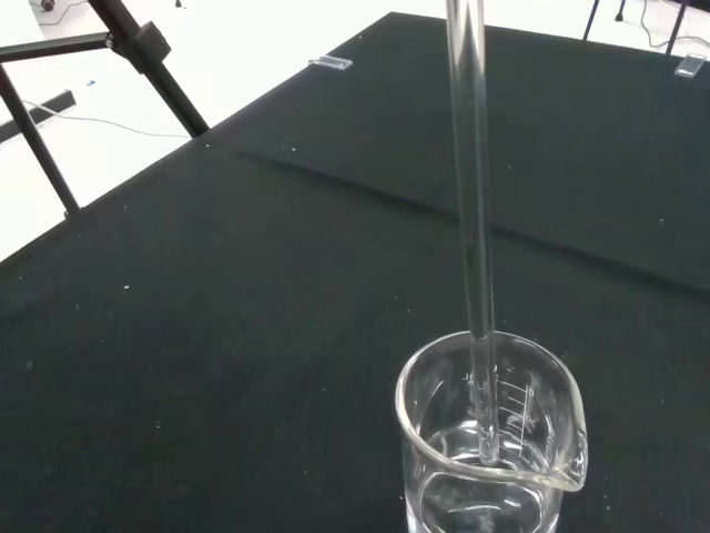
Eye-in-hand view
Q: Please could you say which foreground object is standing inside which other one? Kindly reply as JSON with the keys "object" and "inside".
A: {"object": "clear rod", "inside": "beaker"}
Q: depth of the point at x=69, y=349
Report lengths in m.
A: 0.43 metres
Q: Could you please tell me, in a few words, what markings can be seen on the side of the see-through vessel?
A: White graduation lines
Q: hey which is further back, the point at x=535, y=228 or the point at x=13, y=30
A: the point at x=13, y=30
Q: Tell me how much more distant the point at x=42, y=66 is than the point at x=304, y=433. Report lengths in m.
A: 2.43 metres
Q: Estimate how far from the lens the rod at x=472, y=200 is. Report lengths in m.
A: 0.51 metres
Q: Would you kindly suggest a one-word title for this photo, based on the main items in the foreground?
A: Glassware
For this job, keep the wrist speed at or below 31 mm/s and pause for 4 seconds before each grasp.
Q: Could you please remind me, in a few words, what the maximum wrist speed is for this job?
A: 31 mm/s
